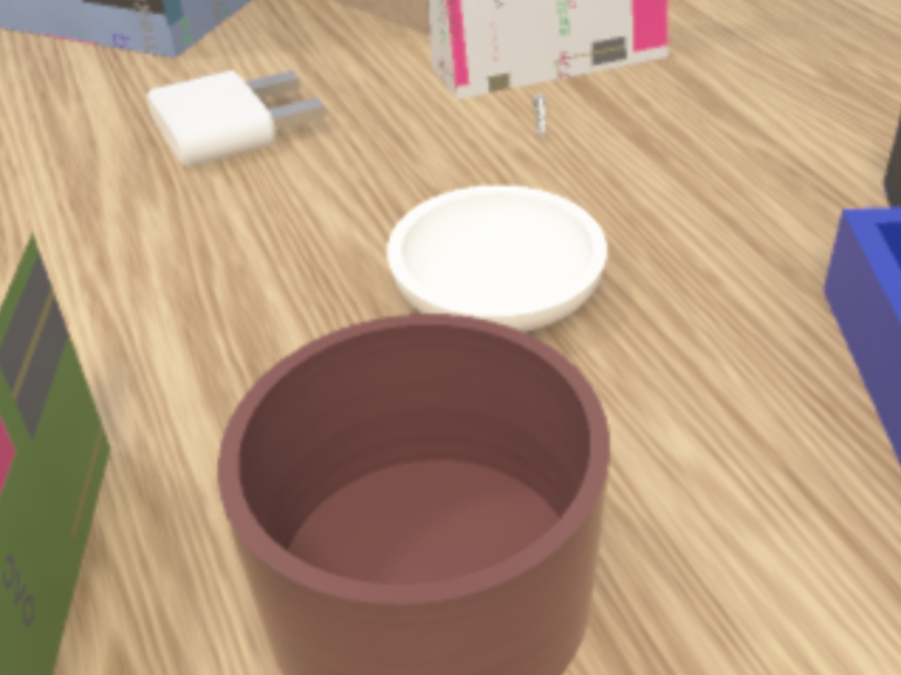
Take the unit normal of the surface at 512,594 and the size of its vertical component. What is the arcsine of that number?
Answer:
0°
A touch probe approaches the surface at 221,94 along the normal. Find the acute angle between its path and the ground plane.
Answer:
90°
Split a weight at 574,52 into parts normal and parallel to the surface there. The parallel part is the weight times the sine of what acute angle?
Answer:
79°
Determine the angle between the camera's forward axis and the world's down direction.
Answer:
49°
